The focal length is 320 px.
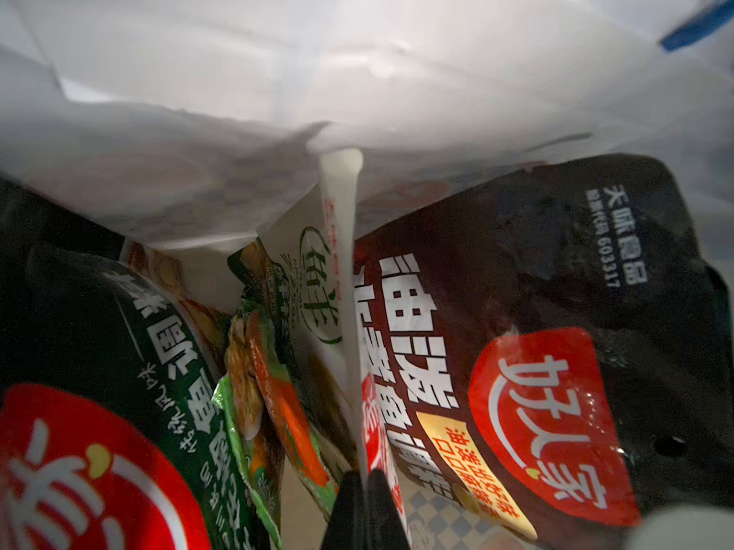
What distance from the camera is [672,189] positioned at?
8.5 centimetres

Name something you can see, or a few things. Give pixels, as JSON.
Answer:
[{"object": "pale packet", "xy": [312, 294]}, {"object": "green-black packet", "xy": [113, 382]}]

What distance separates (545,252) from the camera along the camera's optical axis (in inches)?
3.84

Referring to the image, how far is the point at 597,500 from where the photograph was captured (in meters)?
0.106

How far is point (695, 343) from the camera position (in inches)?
3.39

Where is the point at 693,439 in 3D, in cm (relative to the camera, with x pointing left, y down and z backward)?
(-9.2, 4.4, -8.9)

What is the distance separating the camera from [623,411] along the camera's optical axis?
0.314 feet

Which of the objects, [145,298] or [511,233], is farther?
[145,298]

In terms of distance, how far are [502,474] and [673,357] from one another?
0.233 ft

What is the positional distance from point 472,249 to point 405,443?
10.0 centimetres

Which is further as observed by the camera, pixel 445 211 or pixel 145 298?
pixel 145 298

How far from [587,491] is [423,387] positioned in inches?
2.50

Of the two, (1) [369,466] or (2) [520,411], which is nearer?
(1) [369,466]

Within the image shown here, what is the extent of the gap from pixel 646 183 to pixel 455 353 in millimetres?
73

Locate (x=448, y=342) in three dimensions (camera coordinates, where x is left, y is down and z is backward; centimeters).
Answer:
(-3.1, 2.4, -12.2)

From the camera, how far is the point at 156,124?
7.5 cm

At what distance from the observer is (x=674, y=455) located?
92 millimetres

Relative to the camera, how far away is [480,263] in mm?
108
